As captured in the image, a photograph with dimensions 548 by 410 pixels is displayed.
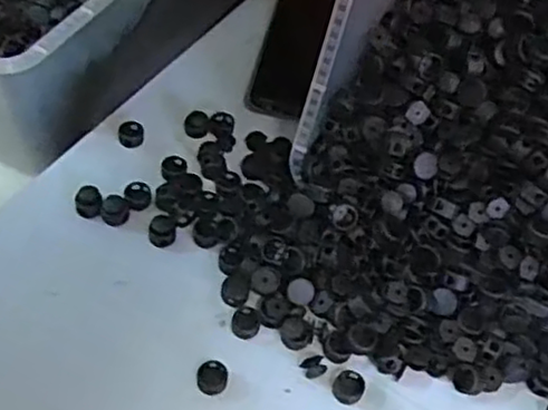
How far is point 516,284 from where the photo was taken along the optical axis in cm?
42.5

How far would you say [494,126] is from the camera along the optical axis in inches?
16.77

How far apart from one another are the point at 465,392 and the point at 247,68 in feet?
0.947

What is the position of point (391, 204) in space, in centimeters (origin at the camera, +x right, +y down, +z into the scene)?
(7.0, 0.0, 43.8)

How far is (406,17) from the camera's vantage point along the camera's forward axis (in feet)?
1.484

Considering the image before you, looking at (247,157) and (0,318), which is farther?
(247,157)

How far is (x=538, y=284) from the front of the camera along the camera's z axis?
42.2 centimetres

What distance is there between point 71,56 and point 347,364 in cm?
25.8

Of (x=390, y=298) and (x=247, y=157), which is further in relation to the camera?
(x=247, y=157)

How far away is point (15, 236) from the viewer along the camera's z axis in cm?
45.1

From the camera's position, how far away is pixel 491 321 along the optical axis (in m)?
0.425

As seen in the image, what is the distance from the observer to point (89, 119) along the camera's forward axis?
507 mm

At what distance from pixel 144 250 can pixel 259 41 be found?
0.697 ft

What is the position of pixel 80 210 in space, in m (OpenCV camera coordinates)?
(-0.121, 0.003, 0.464)

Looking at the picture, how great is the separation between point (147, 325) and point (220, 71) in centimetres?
21.5

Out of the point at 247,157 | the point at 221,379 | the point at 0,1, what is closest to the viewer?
the point at 221,379

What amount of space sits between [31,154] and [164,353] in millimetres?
184

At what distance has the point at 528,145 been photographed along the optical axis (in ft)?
1.369

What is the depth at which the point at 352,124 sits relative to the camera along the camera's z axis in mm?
449

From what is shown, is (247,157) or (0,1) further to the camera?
(0,1)

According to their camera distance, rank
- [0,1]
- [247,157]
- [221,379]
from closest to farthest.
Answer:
[221,379] < [247,157] < [0,1]

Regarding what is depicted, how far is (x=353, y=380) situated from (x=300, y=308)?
51 millimetres

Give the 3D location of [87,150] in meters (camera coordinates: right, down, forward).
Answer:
(-0.126, -0.037, 0.500)
